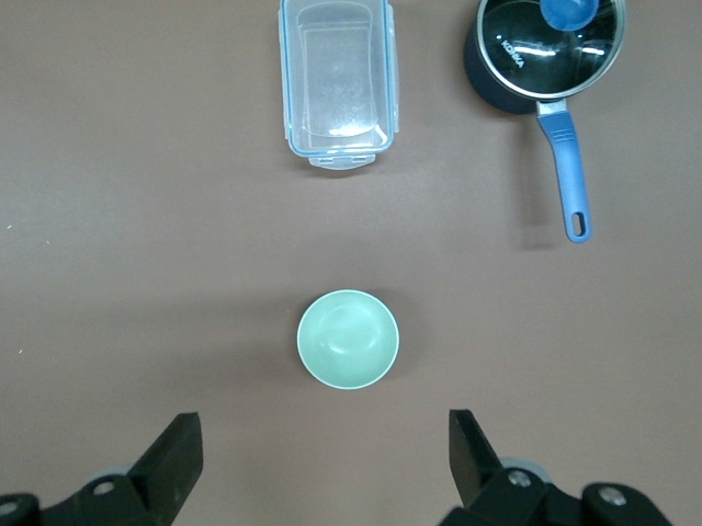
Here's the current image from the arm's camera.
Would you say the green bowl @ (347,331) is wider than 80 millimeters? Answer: Yes
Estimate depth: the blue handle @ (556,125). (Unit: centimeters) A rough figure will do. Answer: ~51 centimeters
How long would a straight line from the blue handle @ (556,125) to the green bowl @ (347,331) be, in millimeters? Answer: ~379 millimeters
